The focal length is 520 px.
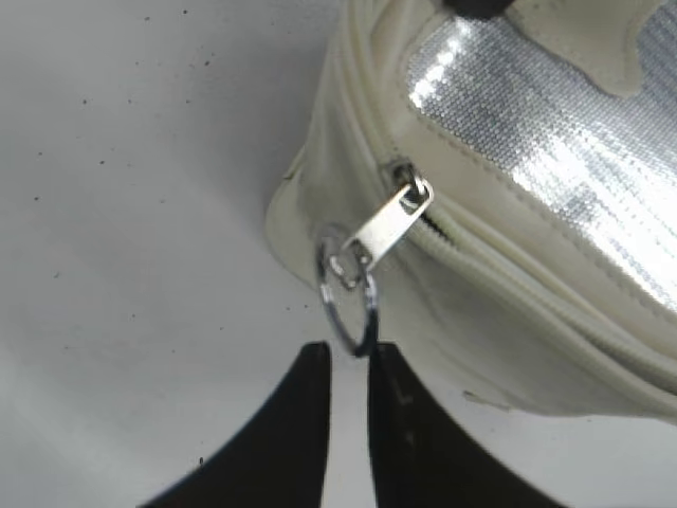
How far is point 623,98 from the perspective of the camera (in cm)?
14.3

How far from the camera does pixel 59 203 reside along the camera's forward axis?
24.5cm

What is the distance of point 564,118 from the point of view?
0.14 m

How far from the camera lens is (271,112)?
27.9cm

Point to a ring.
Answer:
[348, 297]

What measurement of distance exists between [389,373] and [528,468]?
196 millimetres

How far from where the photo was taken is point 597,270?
0.13 metres

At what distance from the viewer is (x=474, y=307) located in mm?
125

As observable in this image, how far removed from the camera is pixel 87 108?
0.26 meters

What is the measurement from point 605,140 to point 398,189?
64mm

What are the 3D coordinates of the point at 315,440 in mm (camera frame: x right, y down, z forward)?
(-4, 32, 81)

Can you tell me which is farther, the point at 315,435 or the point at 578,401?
the point at 578,401

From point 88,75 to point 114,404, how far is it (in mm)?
161

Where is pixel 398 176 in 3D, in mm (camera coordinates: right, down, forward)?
(13, -13, 113)

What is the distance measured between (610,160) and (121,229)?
20.6cm

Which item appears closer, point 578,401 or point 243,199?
point 578,401

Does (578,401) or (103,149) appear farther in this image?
(103,149)

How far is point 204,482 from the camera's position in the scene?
6.7 cm
